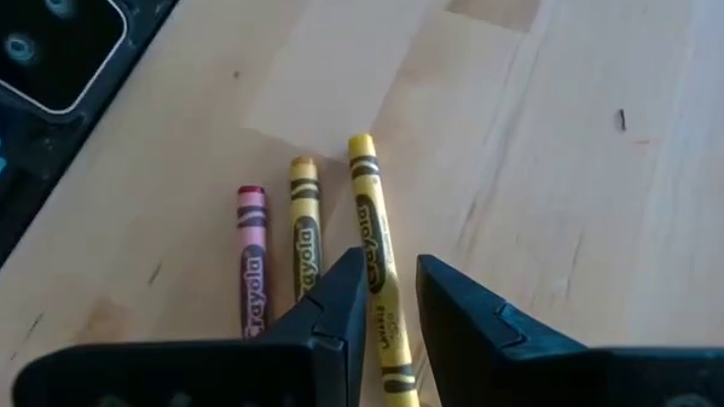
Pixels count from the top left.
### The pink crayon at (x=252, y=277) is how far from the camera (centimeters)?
about 11.5 centimeters

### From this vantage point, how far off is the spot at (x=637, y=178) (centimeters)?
about 11.9 centimeters

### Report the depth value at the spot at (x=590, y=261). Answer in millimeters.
about 113 millimeters

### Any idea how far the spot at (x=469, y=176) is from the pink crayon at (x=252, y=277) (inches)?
about 2.9 inches

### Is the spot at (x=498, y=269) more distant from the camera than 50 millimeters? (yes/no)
yes

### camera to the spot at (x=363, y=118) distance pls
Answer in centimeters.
about 13.3 centimeters

